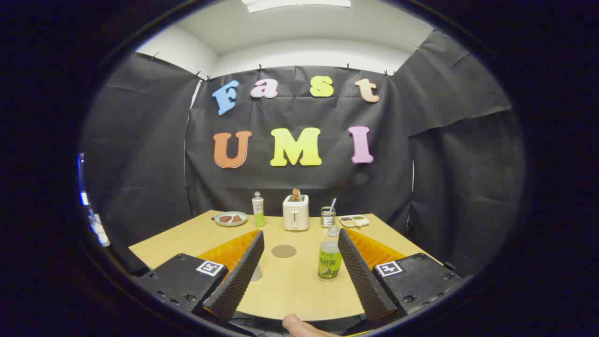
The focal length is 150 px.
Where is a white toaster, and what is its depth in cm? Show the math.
Pixel: (296, 214)
Opposite edges: (282, 212), (308, 212)
Span in the image = 308 - 282 = 26 px
Physical span ≈ 12.7 cm
Depth = focal length · physical span / span in the image = 150 · 12.7 / 26 = 73.3 cm
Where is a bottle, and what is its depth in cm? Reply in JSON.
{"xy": [329, 260], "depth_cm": 31.7}
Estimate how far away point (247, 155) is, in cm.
101.8
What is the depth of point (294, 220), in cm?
71.7
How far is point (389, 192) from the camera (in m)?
0.969
